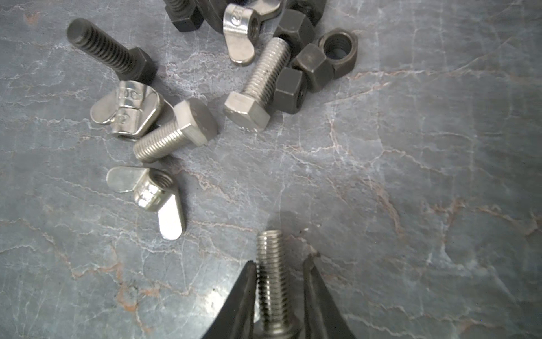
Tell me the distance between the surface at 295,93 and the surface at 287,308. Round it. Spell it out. Ten centimetres
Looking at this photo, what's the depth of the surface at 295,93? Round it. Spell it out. Ten centimetres
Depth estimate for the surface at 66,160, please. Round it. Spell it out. Fifteen centimetres
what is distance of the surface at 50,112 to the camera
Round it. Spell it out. Sixteen centimetres
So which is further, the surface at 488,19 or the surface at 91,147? The surface at 91,147
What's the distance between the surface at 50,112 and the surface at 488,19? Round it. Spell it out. Thirty-one centimetres
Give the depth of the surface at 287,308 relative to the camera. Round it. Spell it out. Nine centimetres
